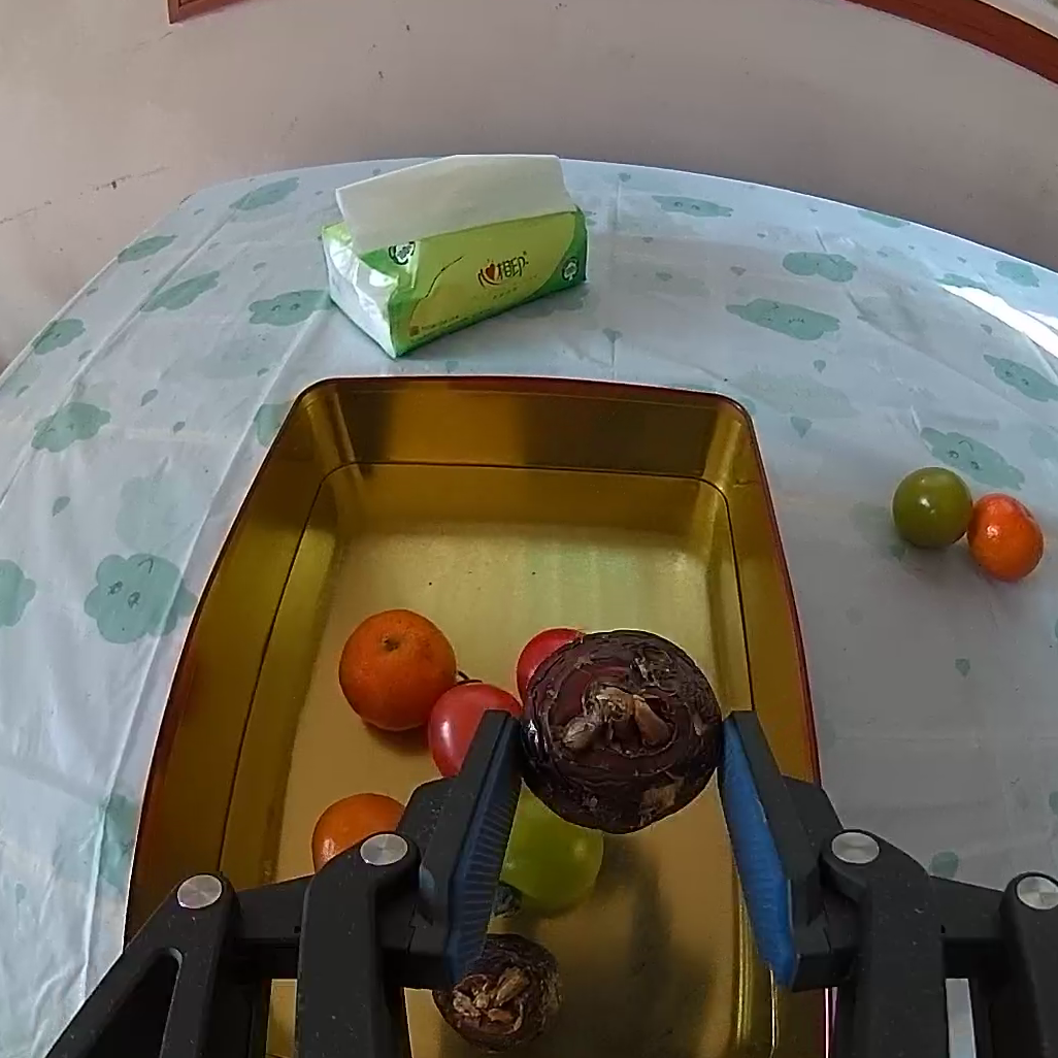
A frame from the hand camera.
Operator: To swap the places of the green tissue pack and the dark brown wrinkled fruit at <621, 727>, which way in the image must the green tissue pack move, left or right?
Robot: Right
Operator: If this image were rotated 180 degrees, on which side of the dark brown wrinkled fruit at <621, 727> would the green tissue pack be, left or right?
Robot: Right
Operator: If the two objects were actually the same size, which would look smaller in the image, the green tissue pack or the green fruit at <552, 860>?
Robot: The green tissue pack
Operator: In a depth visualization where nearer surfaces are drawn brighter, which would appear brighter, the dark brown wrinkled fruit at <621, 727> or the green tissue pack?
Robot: The dark brown wrinkled fruit
